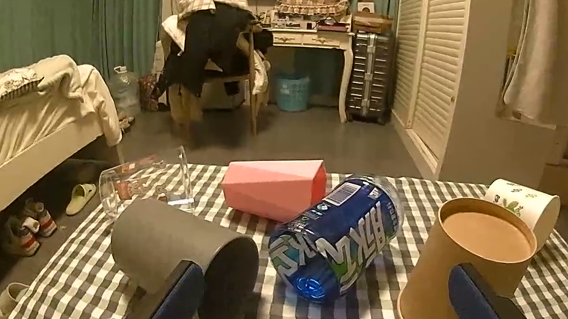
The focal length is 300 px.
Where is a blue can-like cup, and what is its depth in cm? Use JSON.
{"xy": [337, 236], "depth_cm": 19.9}
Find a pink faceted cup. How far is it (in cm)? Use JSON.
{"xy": [273, 187], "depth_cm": 28.4}
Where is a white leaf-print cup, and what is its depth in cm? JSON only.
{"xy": [528, 204], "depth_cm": 27.0}
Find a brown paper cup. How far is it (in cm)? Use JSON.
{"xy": [438, 288], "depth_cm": 17.5}
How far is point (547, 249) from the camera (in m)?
0.288
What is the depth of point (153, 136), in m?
1.910
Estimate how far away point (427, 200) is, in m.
0.375
